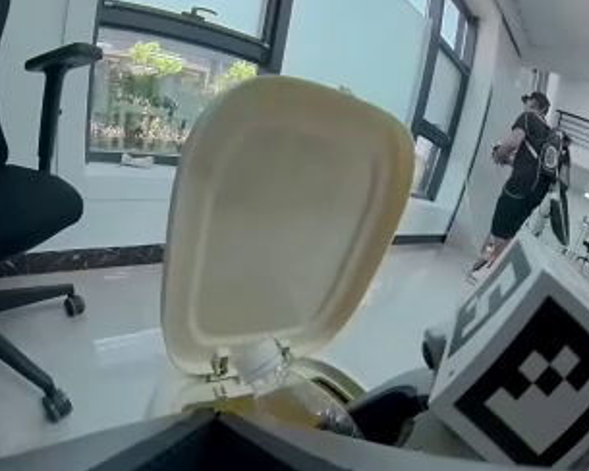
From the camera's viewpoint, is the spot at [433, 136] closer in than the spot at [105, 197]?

no

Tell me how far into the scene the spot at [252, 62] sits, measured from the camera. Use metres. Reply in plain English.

The scene depth at the spot at [252, 62] is 1.46 m.

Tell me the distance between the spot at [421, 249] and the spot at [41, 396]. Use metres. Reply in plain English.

The actual distance between the spot at [421, 249] and the spot at [41, 396] is close to 2.88 m.

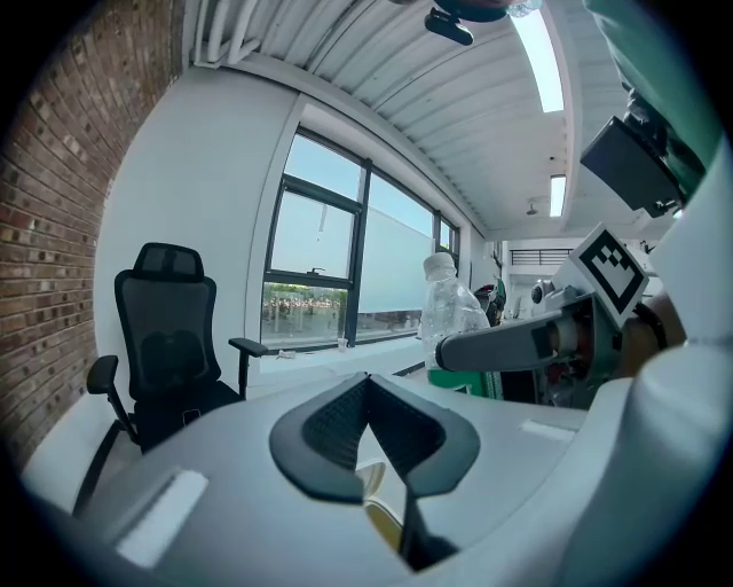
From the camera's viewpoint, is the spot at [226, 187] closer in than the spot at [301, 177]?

yes

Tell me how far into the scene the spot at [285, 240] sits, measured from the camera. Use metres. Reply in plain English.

The scene depth at the spot at [285, 240] is 1.33 m.

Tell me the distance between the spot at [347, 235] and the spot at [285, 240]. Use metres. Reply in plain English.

The actual distance between the spot at [347, 235] and the spot at [285, 240] is close to 0.62 m.

